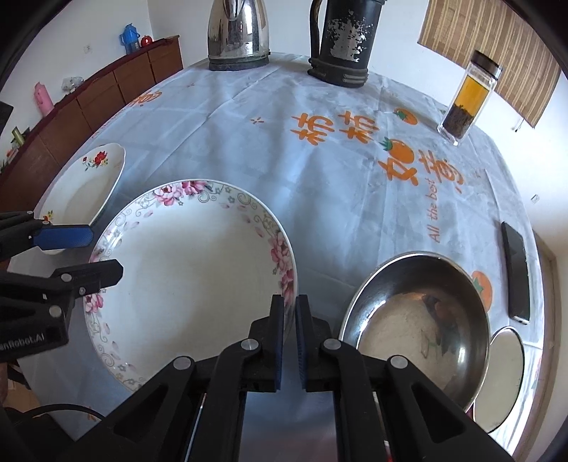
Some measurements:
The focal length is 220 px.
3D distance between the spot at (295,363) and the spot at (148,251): 15 cm
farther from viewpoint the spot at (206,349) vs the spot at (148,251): the spot at (148,251)
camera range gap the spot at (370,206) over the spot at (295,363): 7 cm
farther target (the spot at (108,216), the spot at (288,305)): the spot at (108,216)
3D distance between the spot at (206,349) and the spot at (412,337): 15 cm
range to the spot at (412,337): 13 cm
